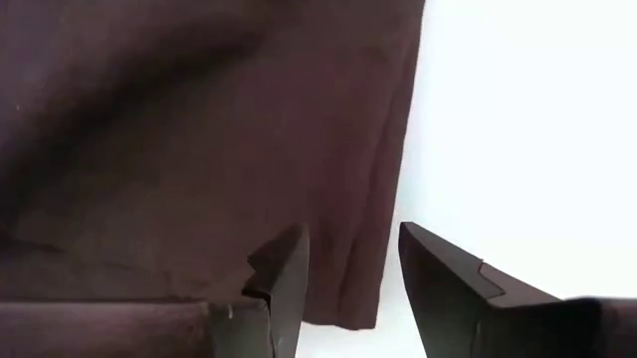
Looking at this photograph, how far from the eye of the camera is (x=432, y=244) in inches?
3.31

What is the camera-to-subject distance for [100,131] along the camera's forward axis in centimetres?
12.0

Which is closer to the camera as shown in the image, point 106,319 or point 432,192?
point 106,319

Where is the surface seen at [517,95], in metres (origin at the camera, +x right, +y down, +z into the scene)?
(0.089, -0.039, 0.148)

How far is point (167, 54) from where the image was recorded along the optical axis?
11.7 centimetres

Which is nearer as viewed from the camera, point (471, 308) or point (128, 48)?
point (471, 308)

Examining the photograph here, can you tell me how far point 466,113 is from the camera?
0.146m

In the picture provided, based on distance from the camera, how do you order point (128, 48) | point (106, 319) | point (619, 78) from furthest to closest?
point (619, 78), point (128, 48), point (106, 319)

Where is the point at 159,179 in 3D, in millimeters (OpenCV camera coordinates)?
(-64, 0, 124)

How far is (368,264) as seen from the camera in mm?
133

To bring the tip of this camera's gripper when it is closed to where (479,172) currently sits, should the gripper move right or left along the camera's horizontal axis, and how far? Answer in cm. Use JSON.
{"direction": "right", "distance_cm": 6.0}

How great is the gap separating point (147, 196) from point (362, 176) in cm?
8.5

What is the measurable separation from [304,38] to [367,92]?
0.109 feet

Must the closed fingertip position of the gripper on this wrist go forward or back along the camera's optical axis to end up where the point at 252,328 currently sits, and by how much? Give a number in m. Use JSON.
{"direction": "back", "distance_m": 0.062}

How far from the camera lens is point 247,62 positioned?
0.125m

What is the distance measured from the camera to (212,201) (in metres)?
0.126

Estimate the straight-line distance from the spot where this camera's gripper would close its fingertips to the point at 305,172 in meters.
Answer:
0.035

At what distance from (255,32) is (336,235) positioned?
0.086 m

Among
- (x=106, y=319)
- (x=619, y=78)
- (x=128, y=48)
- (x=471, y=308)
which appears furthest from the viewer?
(x=619, y=78)

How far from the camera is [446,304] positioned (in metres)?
0.070

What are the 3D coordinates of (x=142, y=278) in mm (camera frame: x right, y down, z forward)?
(-72, 39, 126)

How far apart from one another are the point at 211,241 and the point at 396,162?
8.1 cm

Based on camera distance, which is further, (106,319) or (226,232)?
(226,232)

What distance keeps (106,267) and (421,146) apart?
0.138 meters

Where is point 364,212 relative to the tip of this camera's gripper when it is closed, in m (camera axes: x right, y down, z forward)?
(0.005, -0.005, 0.023)

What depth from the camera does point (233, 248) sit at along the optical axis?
0.426ft

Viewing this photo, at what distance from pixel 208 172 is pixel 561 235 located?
16.7cm
